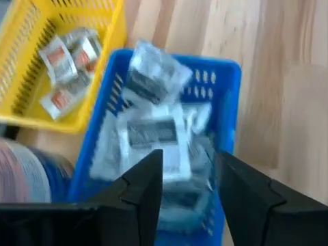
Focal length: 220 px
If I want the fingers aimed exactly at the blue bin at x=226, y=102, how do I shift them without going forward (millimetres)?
right by 34, up by 10
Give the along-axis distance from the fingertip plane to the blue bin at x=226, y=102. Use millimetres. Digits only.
83
